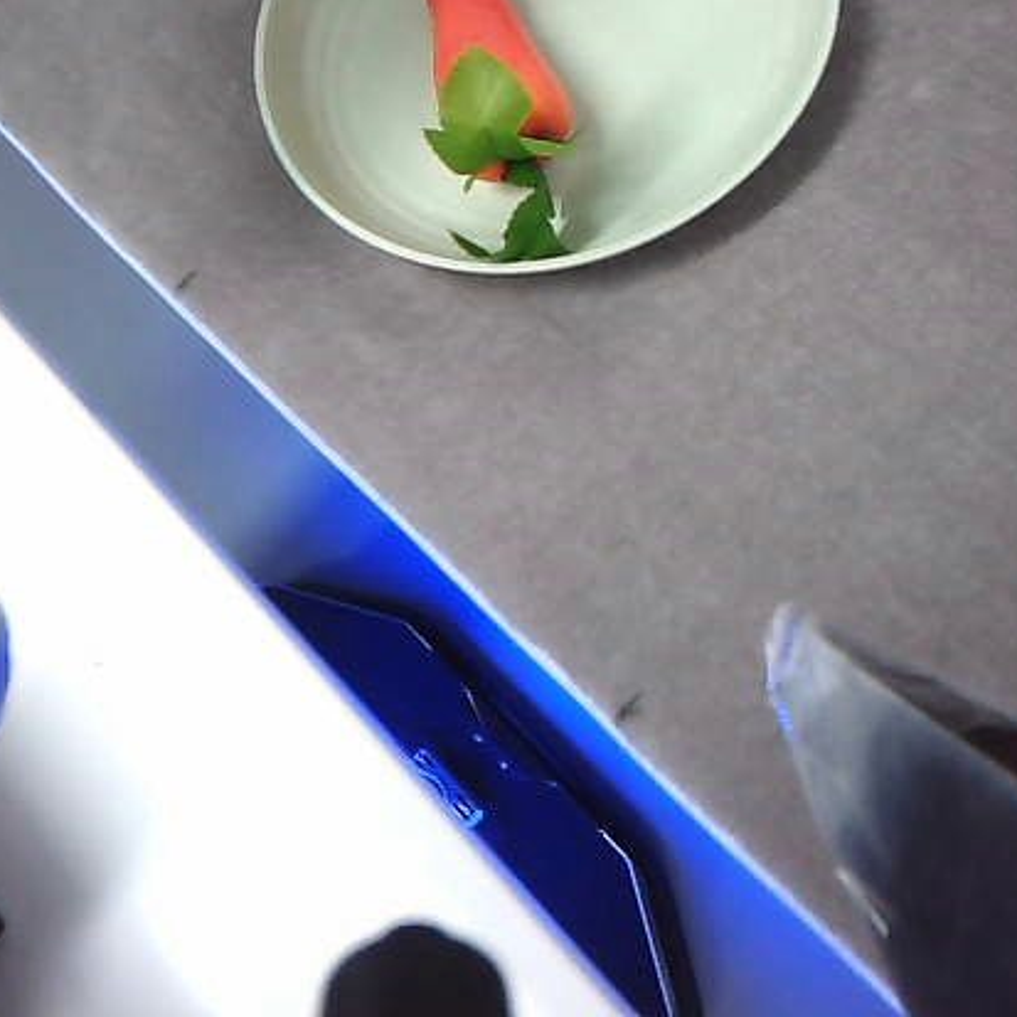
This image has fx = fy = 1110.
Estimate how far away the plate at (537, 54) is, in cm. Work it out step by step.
True size ≈ 19.5 cm
Endpoints: (257, 54), (828, 54)
Size in the image = 828 - 257 = 571 px
Depth = focal length * true size / size in the image = 1110 * 19.5 / 571 = 37.9 cm
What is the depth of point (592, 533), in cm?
34.5
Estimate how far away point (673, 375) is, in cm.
35.4
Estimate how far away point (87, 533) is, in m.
0.385
